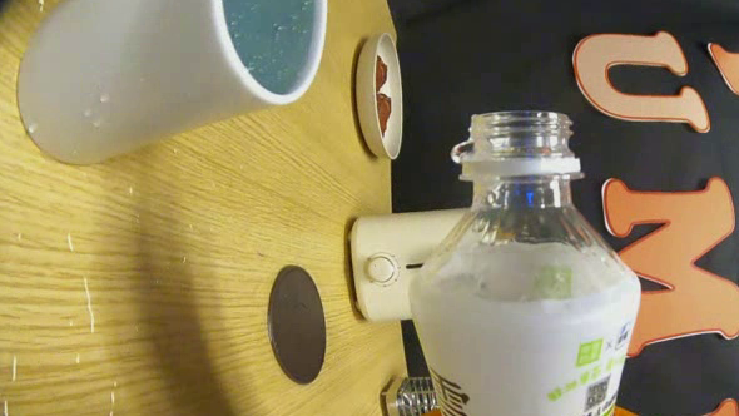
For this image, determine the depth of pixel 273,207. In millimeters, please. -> ~281 millimeters.
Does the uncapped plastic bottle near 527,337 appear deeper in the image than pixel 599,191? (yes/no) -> No.
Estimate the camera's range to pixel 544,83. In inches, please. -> ~28.5 inches.
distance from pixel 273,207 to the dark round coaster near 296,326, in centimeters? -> ~9.4 centimeters.
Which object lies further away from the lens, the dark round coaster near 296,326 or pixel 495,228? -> The dark round coaster near 296,326.
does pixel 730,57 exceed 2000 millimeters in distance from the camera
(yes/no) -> No.
